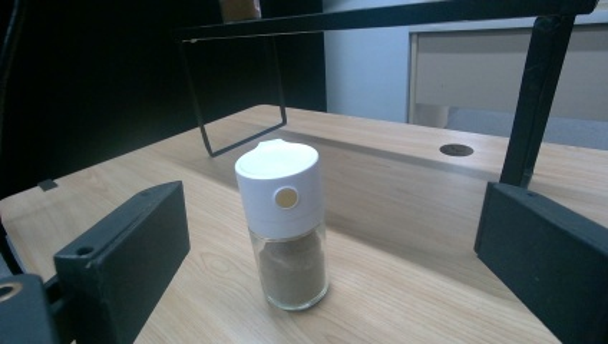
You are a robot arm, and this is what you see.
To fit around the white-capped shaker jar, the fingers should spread 6.6 cm.
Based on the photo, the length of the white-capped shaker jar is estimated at 17.0 cm.
